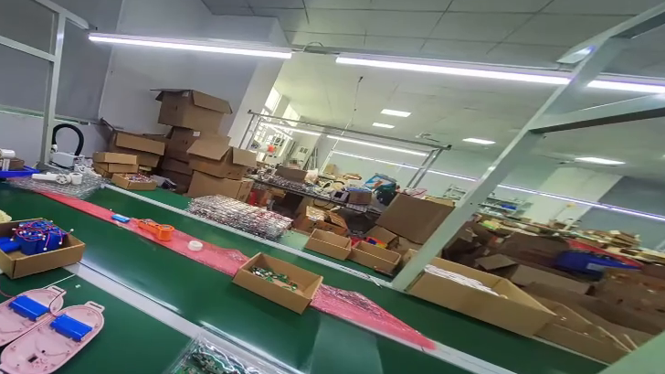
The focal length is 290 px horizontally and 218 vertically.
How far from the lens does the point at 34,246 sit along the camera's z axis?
0.468 meters

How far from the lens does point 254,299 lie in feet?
2.574

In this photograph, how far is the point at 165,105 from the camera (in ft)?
9.011

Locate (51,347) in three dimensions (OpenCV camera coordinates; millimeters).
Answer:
(-419, 348, 300)

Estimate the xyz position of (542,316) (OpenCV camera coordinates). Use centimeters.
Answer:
(64.7, 59.3, 136.1)

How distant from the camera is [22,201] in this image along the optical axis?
0.970 metres

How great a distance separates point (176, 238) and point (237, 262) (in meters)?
0.239

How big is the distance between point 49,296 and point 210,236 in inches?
40.56

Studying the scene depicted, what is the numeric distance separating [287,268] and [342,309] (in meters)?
0.206

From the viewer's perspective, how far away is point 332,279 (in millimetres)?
1385

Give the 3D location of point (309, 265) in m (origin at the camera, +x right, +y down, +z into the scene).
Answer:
(-0.084, 0.467, 1.373)

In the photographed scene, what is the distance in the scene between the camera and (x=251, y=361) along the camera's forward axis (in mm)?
496

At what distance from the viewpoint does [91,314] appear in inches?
15.38

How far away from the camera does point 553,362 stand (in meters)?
1.606

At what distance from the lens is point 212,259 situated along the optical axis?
2.795ft
